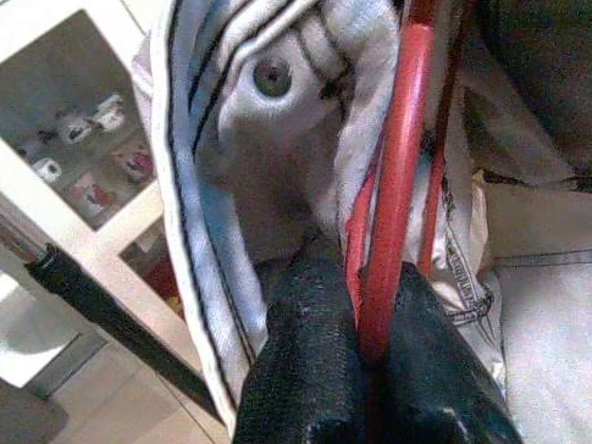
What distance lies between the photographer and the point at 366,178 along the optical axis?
8.5 cm

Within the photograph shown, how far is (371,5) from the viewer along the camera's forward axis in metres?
0.082

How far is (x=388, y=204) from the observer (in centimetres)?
6.8

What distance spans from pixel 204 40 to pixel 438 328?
0.065 meters

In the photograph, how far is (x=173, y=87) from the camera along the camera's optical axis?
92 mm

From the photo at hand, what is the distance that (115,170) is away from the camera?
95.0 cm

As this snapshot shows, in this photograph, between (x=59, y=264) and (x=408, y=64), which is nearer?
(x=408, y=64)

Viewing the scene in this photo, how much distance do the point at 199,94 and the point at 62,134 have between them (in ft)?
3.192

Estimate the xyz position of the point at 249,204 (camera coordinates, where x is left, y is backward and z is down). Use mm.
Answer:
(10, -106, -3)

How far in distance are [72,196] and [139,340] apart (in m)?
0.509

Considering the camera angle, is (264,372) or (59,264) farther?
(59,264)

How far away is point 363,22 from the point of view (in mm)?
83

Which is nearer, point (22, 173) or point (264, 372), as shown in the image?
point (264, 372)

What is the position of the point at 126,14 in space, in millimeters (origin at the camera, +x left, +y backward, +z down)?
(285, -857, -348)

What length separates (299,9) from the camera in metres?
0.086

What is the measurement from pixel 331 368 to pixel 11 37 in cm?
89.0

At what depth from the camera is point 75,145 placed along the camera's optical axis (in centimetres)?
93.8

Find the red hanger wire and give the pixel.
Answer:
[394, 194]
